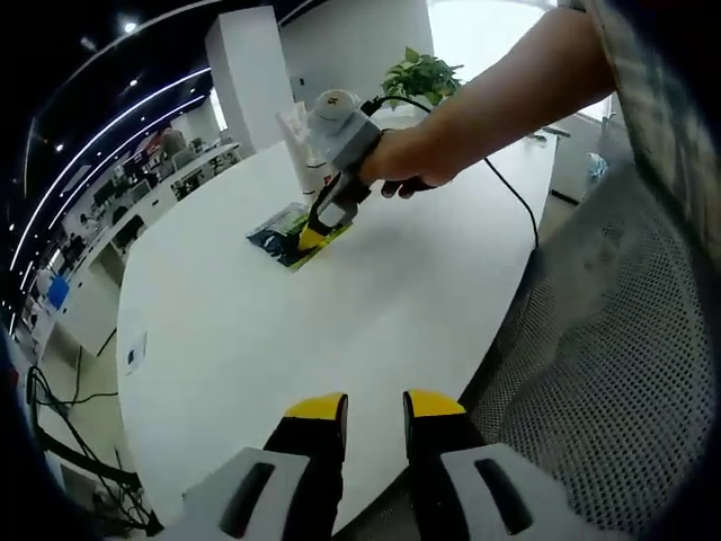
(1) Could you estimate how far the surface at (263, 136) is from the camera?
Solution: Approximately 2149 mm.
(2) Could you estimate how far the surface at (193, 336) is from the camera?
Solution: Approximately 237 mm.
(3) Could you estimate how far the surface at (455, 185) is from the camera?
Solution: Approximately 380 mm.
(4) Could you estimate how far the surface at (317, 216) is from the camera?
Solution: Approximately 276 mm.
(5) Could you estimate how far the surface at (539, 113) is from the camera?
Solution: Approximately 130 mm.
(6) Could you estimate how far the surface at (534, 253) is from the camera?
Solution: Approximately 251 mm.
